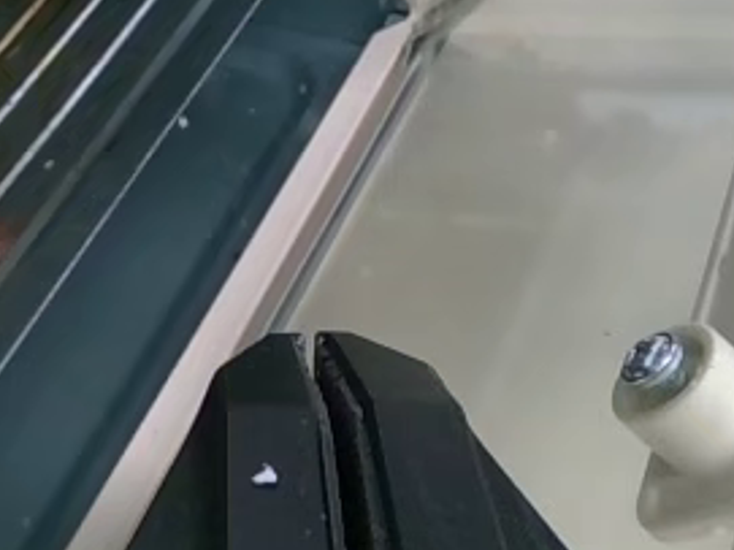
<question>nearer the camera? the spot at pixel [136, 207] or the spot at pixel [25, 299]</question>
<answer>the spot at pixel [25, 299]</answer>
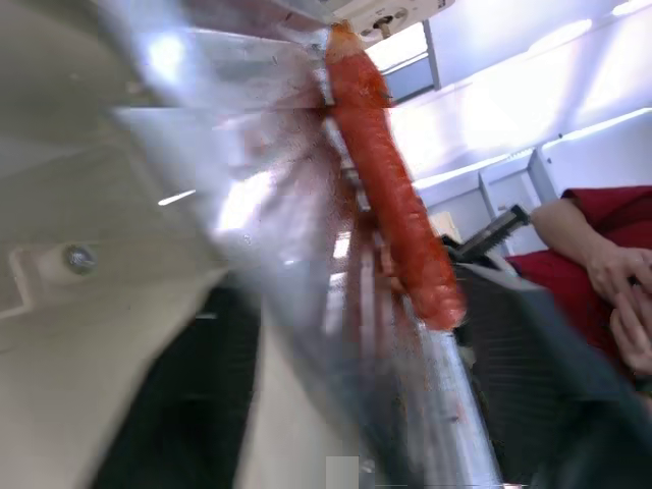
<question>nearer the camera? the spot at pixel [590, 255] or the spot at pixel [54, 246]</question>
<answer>the spot at pixel [54, 246]</answer>
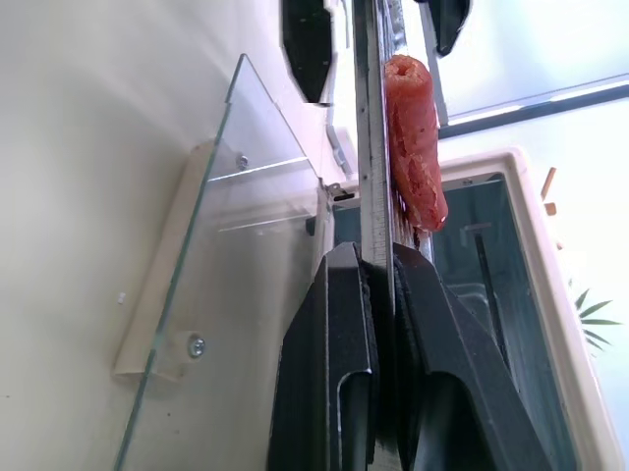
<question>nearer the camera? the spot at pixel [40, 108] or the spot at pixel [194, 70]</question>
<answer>the spot at pixel [40, 108]</answer>
